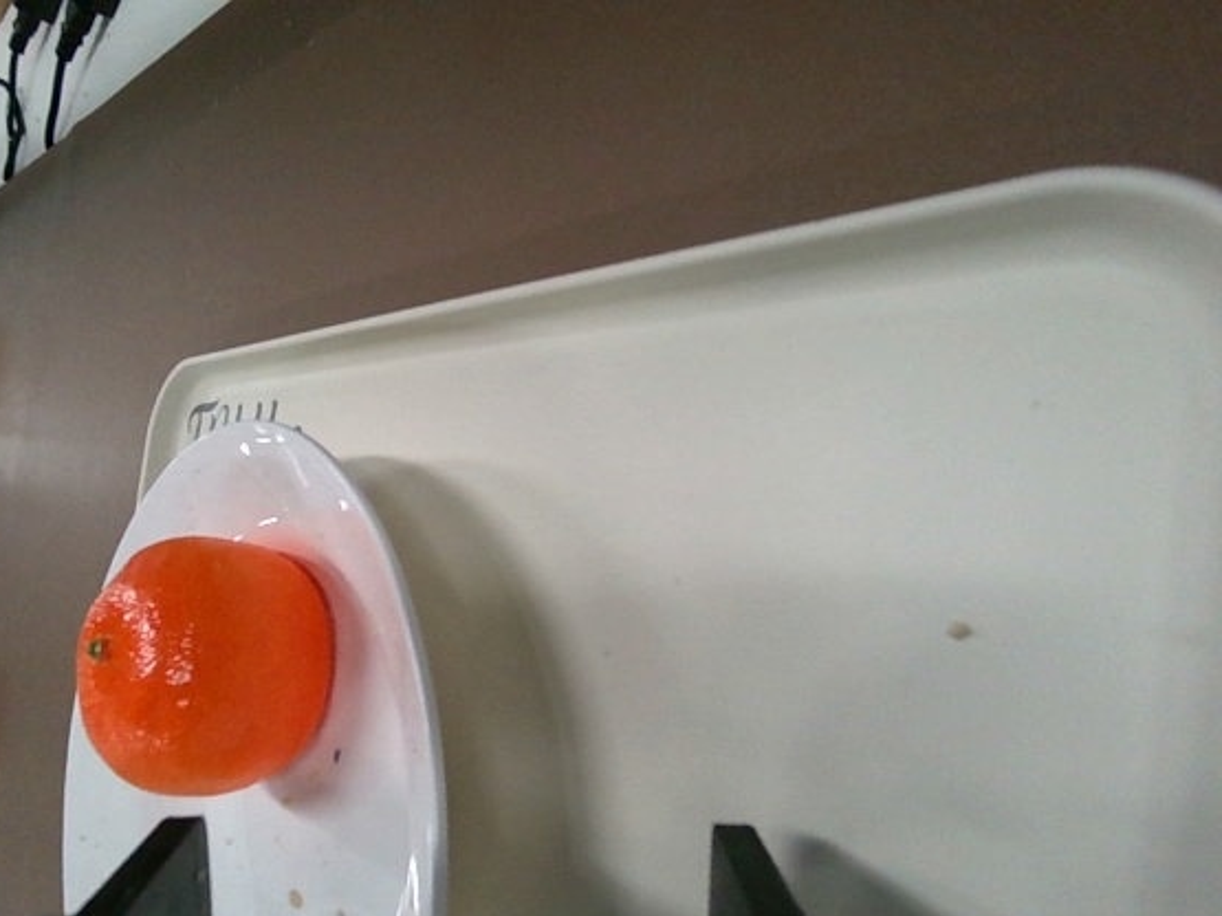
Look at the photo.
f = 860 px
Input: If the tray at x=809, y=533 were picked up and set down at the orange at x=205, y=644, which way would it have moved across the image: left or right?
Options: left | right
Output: left
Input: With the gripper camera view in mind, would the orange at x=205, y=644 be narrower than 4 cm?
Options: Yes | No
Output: No
